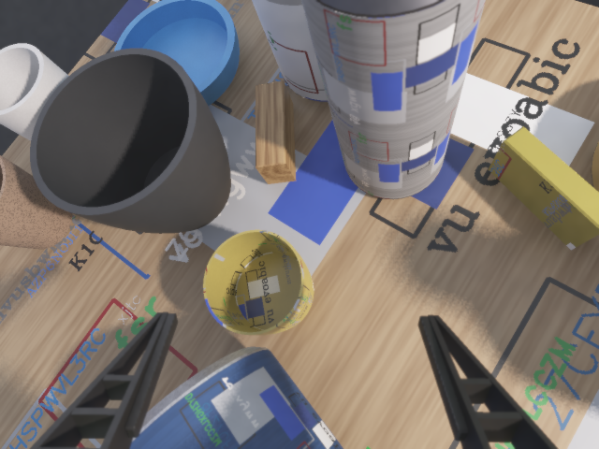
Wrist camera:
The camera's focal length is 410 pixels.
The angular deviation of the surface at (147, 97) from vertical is 8 deg.
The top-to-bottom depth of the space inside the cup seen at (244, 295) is 3.3 cm.
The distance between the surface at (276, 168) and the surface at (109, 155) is 9.4 cm.
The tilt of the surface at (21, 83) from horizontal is 90 deg.
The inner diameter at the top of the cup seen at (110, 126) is 7.5 cm.
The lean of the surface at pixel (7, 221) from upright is 6 deg.
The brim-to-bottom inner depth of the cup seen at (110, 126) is 6.6 cm.
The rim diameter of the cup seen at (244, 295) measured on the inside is 4.5 cm.
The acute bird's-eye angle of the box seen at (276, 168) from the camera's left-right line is 88 deg.
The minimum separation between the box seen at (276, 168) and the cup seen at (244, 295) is 4.0 cm.
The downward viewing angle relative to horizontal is 69 deg.
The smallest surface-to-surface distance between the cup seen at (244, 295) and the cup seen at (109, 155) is 2.3 cm.
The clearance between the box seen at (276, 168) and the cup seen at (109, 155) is 1.5 cm.
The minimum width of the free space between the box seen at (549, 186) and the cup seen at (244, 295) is 10.5 cm.
